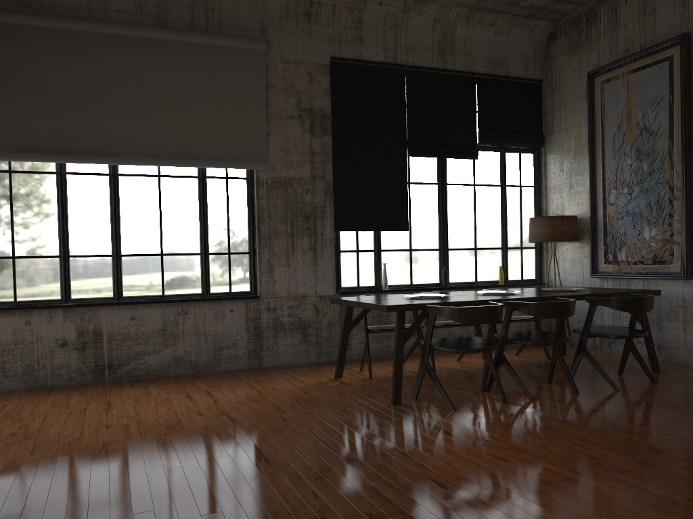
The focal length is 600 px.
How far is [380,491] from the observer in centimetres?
374

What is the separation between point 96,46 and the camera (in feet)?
24.4

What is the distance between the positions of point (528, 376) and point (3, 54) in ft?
24.0

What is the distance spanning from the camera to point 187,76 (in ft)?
25.8

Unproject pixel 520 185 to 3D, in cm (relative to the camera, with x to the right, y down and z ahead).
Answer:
(292, -157, 1005)

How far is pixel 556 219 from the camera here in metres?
9.07

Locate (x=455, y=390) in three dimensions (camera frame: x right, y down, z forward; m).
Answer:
(1.19, 1.22, 6.54)

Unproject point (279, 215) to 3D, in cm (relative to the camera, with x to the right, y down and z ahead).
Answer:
(-94, -89, 840)

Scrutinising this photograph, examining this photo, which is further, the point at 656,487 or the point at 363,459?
the point at 363,459

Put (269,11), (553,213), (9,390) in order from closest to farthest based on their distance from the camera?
(9,390), (269,11), (553,213)

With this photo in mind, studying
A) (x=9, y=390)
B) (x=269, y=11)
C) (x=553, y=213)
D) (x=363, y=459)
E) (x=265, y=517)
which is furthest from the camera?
(x=553, y=213)

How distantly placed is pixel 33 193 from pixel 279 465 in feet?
16.8

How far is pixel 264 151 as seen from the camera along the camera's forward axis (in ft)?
27.1

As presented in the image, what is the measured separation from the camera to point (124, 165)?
7.72 metres

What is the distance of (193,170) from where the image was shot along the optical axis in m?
8.05

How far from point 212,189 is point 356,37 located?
122 inches

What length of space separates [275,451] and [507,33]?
801 centimetres

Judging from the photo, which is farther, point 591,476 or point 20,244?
point 20,244

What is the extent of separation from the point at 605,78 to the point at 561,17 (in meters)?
1.52

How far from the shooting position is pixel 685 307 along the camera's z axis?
25.5 ft

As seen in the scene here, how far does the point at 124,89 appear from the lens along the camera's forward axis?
7.59 metres

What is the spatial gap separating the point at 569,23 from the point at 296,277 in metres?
5.93
